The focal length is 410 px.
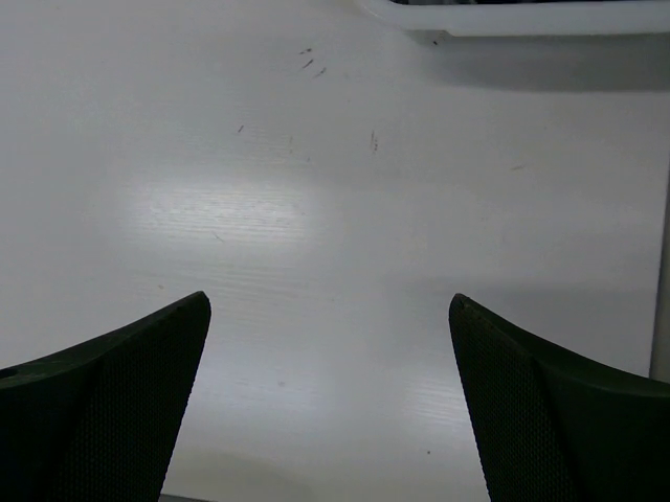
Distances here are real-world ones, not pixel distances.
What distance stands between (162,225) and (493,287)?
0.973ft

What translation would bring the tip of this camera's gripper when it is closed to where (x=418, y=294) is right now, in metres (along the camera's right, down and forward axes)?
(0.068, 0.020, 0.197)

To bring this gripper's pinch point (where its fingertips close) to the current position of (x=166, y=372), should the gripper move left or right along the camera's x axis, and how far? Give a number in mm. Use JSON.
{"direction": "left", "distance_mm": 44}

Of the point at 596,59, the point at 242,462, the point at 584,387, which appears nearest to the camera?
the point at 584,387

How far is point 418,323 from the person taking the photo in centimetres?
34.7

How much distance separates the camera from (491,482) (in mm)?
107

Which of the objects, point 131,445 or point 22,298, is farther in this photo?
point 22,298

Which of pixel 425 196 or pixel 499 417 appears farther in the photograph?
pixel 425 196

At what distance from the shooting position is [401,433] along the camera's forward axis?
0.350 metres

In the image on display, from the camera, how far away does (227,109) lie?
36.4 centimetres

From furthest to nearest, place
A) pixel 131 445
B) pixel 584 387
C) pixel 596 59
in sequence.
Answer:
pixel 596 59, pixel 131 445, pixel 584 387

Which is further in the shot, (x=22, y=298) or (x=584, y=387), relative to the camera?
(x=22, y=298)

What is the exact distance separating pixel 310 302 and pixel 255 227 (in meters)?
0.082

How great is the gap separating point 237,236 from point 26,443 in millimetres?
308

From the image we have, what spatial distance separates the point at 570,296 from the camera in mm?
330

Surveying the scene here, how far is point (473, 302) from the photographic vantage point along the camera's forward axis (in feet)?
0.433

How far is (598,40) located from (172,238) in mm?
396

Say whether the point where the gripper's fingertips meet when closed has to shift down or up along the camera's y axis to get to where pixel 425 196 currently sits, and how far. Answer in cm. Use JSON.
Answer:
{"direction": "up", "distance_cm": 6.3}

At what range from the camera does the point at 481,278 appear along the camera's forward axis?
1.113 ft

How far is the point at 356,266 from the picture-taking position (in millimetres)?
353

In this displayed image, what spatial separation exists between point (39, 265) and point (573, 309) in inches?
19.11

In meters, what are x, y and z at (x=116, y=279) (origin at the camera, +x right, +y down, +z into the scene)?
(-0.213, 0.030, 0.382)

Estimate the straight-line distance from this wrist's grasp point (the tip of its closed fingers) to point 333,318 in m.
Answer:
0.211

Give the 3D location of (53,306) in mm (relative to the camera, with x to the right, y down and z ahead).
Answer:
(-280, 57, 391)

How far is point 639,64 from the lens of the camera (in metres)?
0.320

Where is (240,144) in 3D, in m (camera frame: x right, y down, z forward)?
(-0.092, -0.092, 0.363)

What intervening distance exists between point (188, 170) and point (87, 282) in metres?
0.147
